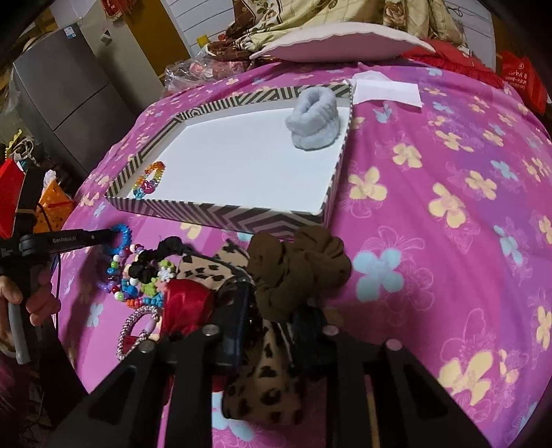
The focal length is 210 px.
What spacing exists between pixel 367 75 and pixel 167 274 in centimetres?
41.8

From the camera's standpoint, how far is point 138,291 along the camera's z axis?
167 millimetres

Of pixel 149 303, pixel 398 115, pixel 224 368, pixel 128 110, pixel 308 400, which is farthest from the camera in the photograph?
pixel 128 110

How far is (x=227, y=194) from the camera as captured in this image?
0.208 metres

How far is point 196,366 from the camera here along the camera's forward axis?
5.8 cm

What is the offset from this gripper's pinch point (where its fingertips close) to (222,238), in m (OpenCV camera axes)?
(-0.039, -0.034, 0.050)

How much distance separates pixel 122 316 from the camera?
16.7 cm

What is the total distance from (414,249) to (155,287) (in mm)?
198

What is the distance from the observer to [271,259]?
104 mm

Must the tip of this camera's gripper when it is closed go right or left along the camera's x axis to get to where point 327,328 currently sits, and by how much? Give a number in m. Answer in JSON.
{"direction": "right", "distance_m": 0.024}

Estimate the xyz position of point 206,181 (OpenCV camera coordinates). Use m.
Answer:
(-0.069, -0.062, 0.232)

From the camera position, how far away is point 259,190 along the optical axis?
0.195 metres

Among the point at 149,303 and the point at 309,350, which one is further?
the point at 149,303

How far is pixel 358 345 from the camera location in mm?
67

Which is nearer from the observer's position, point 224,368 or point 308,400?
point 224,368

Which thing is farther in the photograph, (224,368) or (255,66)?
(255,66)

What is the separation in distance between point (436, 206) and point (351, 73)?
0.392 m

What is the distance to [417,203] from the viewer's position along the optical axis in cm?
13.4

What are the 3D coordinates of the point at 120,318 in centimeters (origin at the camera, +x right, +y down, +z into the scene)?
(-14.9, 8.5, 16.5)

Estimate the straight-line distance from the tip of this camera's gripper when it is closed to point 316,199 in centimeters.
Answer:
8.6

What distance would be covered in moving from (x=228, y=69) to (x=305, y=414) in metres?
0.995

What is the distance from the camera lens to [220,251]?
155 millimetres

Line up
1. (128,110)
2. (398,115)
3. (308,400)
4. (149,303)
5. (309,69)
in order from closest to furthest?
(308,400) → (149,303) → (398,115) → (309,69) → (128,110)

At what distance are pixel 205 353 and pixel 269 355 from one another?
0.039m

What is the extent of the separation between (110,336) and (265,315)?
0.183 m

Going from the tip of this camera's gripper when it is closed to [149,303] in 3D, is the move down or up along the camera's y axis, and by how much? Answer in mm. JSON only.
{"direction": "down", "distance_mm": 22}

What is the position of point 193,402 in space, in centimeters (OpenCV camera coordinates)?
(-2.1, 4.7, 4.3)
